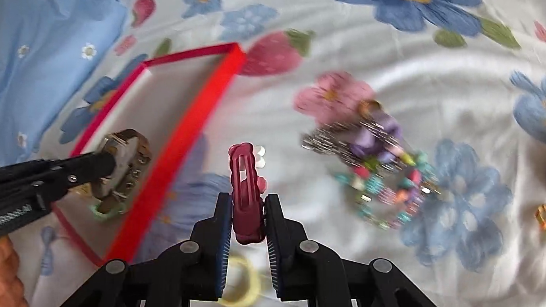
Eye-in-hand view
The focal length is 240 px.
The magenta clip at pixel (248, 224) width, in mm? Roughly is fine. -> About 15 millimeters.
